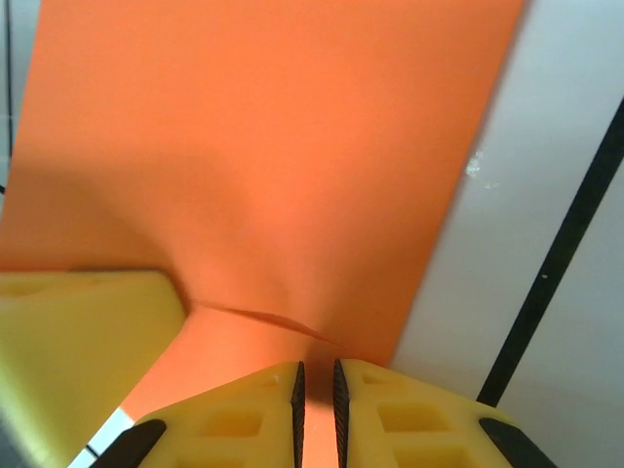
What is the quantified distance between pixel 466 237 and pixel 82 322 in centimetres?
7.9

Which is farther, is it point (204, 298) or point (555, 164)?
point (204, 298)

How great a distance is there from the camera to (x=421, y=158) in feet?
0.26

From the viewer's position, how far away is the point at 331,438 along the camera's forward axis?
10.0cm

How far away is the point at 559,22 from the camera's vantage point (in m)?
0.07

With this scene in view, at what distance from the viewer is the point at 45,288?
0.262ft

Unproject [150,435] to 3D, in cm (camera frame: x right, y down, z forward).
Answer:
(-2.5, 3.1, 6.0)

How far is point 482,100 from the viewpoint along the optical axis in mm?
72

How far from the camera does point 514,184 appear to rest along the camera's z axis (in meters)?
0.07

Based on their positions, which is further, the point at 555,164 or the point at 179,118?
the point at 179,118

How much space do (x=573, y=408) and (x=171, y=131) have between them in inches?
4.20

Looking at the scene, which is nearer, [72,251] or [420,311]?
[420,311]

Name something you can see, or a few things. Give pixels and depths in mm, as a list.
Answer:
- paper (273, 146): 89 mm

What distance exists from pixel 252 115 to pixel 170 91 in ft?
0.07

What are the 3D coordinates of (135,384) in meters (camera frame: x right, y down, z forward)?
(-0.039, 0.033, 0.085)

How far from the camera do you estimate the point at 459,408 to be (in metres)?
0.07

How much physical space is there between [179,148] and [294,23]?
4.0cm

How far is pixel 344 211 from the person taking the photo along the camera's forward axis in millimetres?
87
